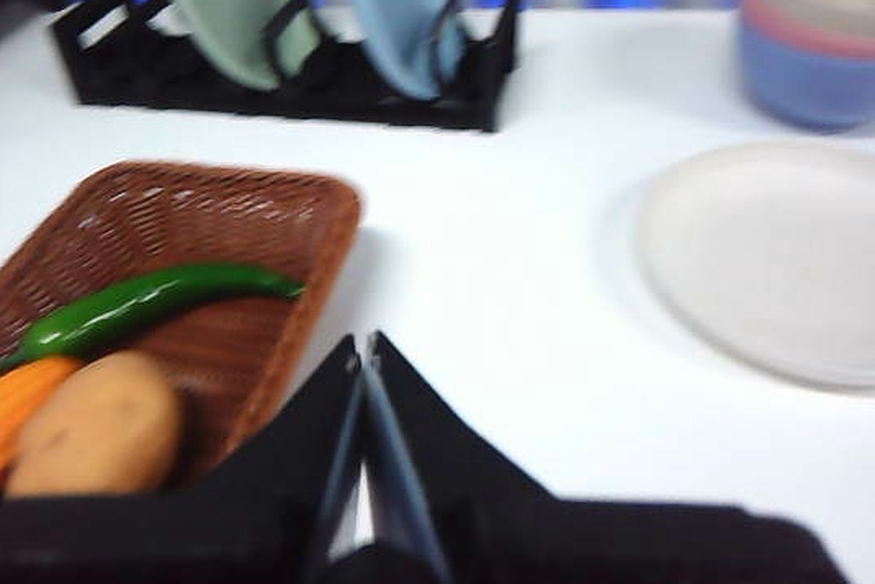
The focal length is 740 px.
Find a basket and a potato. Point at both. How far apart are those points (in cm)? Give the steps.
Basket: at (139, 218), depth ~ 50.2 cm
Potato: at (107, 431), depth ~ 32.6 cm
Difference in the image plane ~ 10.0 cm
Depth difference = 50.2 - 32.6 = 17.6 cm
Straight-line distance = sqrt(difference in the image plane**2 + depth difference**2) = sqrt(10.0**2 + 17.6**2) = 20.2 cm
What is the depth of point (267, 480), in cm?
8.1
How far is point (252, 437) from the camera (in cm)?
9.1
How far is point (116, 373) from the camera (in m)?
0.350
